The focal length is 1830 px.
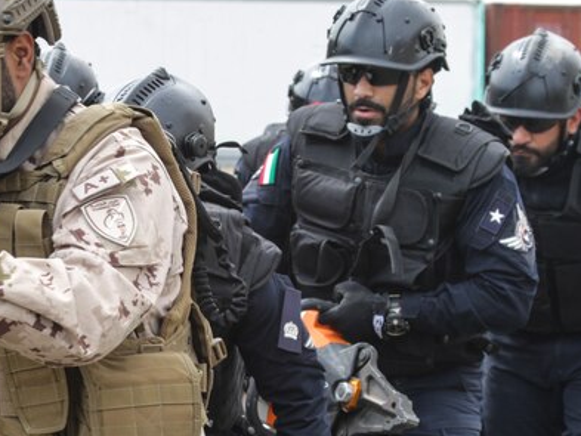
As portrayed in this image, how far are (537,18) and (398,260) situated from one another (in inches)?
1216

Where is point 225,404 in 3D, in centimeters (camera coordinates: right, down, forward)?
(-17, 48, 474)

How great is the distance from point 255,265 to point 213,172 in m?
0.74

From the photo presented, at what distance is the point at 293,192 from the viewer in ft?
18.6

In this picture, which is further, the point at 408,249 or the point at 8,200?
the point at 408,249

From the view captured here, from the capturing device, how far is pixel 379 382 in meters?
5.14

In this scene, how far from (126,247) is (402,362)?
243cm

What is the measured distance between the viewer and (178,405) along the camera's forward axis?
3.30 meters

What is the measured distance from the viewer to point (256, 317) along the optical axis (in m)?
4.36

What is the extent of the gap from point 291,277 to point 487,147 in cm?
73

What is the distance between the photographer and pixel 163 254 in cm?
326

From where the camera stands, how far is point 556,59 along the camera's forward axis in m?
6.31

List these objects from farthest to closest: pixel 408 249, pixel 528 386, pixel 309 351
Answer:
pixel 528 386
pixel 408 249
pixel 309 351

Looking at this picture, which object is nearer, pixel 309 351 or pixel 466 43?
pixel 309 351

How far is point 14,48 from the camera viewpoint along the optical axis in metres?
3.40

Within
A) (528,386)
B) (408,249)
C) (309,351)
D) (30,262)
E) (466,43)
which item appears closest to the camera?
(30,262)

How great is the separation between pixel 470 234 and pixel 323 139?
56cm

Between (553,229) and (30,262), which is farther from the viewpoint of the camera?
(553,229)

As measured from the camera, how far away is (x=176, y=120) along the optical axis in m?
5.22

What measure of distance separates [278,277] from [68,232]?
1383mm

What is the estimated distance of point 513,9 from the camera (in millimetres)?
35553

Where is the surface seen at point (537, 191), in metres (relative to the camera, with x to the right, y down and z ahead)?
(0.86, -0.09, 6.44)

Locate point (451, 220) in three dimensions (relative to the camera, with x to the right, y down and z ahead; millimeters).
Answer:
(483, 9, 5528)
